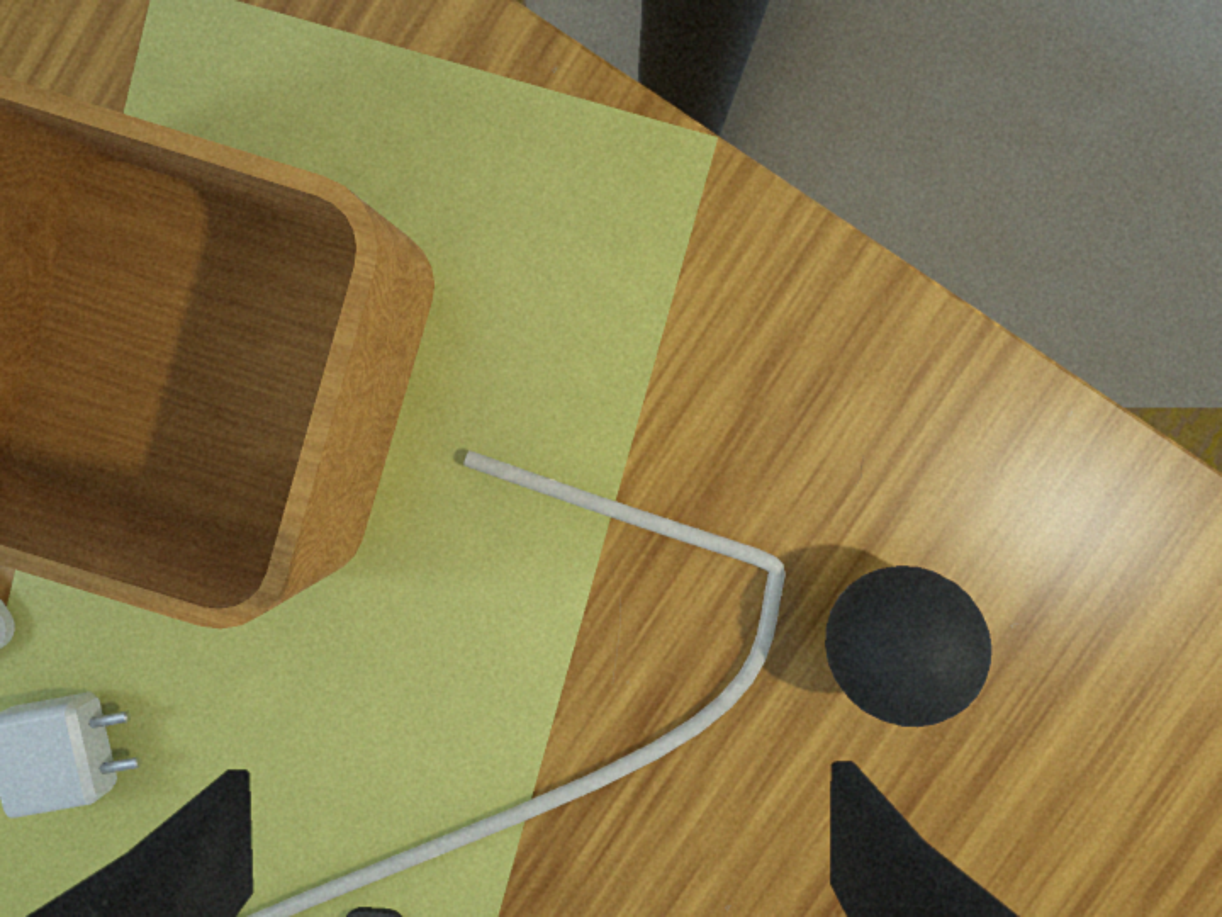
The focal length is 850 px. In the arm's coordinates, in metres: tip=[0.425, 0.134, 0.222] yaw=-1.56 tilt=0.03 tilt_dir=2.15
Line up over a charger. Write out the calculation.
Charger: at (56, 754)
Spot straight below the gripper: (589, 576)
Offset right in the picture: about -0.206 m
Offset up in the picture: about -0.064 m
Picture right, in the arm's axes = (cos(yaw), sin(yaw)) = (cos(-1.56), sin(-1.56)) = (0.011, -1.000)
Picture up, in the arm's axes = (-sin(yaw), cos(yaw)) = (1.000, 0.011)
Move = offset right * picture right + offset up * picture up = -0.206 * (0.011, -1.000) + (-0.064) * (1.000, 0.011) = (-0.066, 0.205) m
Goal = tip + move = (0.425, 0.134) + (-0.066, 0.205) = (0.359, 0.339) m
Distance to move = sqrt((-0.066)^2 + 0.205^2) = 0.215 m
Already lined up (within 0.02 m)? 0.215 >= 0.02, so no
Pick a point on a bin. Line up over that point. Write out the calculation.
Bin: at (189, 362)
Spot straight below the gripper: (589, 576)
Offset right in the picture: about -0.157 m
Offset up in the picture: about 0.087 m
Picture right, in the arm's axes = (cos(yaw), sin(yaw)) = (cos(-1.56), sin(-1.56)) = (0.011, -1.000)
Picture up, in the arm's axes = (-sin(yaw), cos(yaw)) = (1.000, 0.011)
Move = offset right * picture right + offset up * picture up = -0.157 * (0.011, -1.000) + 0.087 * (1.000, 0.011) = (0.085, 0.158) m
Goal = tip + move = (0.425, 0.134) + (0.085, 0.158) = (0.510, 0.292) m
Distance to move = sqrt(0.085^2 + 0.158^2) = 0.179 m
Already lined up (within 0.02 m)? 0.179 >= 0.02, so no
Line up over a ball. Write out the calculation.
Ball: at (908, 646)
Spot straight below the gripper: (589, 576)
Offset right in the picture: about 0.109 m
Offset up in the picture: about -0.014 m
Picture right, in the arm's axes = (cos(yaw), sin(yaw)) = (cos(-1.56), sin(-1.56)) = (0.011, -1.000)
Picture up, in the arm's axes = (-sin(yaw), cos(yaw)) = (1.000, 0.011)
Move = offset right * picture right + offset up * picture up = 0.109 * (0.011, -1.000) + (-0.014) * (1.000, 0.011) = (-0.013, -0.109) m
Goal = tip + move = (0.425, 0.134) + (-0.013, -0.109) = (0.412, 0.025) m
Distance to move = sqrt((-0.013)^2 + (-0.109)^2) = 0.110 m
Already lined up (within 0.02 m)? 0.110 >= 0.02, so no
